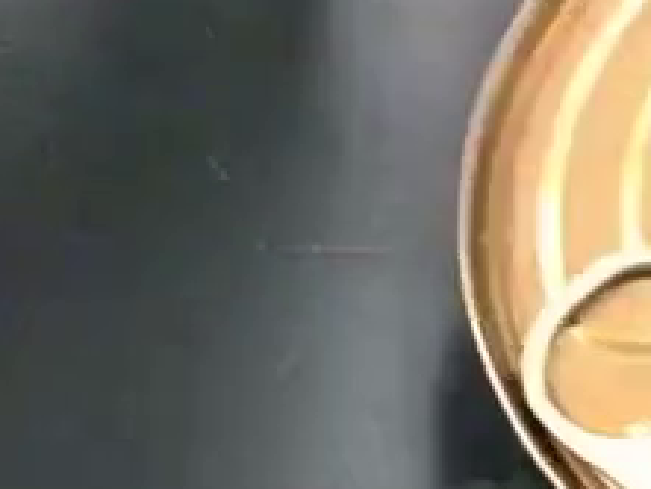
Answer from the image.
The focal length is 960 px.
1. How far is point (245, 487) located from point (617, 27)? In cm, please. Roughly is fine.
The distance from point (245, 487) to point (617, 27) is 7 cm.
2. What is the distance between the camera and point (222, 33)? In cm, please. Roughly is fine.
The camera depth at point (222, 33) is 15 cm.
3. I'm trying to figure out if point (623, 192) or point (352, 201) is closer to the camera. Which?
Point (623, 192) and point (352, 201) differ in depth, and the closer of them is point (623, 192).
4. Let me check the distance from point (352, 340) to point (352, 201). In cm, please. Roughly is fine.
The estimated distance from point (352, 201) to point (352, 340) is 2 cm.
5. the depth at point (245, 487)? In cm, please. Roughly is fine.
Along the camera's viewing axis, point (245, 487) is 11 cm out.
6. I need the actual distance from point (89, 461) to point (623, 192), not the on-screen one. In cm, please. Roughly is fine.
Measured in 3D, the distance from point (89, 461) to point (623, 192) is 7 cm.
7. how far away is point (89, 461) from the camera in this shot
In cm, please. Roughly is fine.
The depth of point (89, 461) is 11 cm.
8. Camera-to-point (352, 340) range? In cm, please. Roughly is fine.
The distance between the camera and point (352, 340) comes out to 12 cm.
